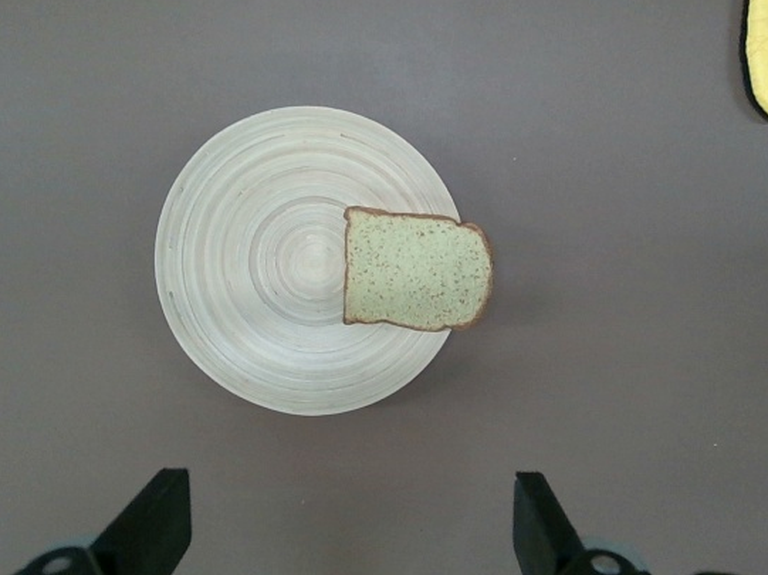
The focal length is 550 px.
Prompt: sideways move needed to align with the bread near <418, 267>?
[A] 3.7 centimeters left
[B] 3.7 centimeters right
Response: B

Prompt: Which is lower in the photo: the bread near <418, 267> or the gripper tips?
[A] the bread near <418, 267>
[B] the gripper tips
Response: B

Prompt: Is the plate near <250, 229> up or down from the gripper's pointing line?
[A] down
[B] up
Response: B

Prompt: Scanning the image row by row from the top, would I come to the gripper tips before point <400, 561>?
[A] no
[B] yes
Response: B

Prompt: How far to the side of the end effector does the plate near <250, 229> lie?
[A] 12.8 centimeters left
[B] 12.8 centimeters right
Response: A

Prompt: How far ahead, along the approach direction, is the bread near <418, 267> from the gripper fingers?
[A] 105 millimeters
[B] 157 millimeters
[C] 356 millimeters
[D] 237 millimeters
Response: C

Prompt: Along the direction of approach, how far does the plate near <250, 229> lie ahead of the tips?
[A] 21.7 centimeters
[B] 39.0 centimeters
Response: B

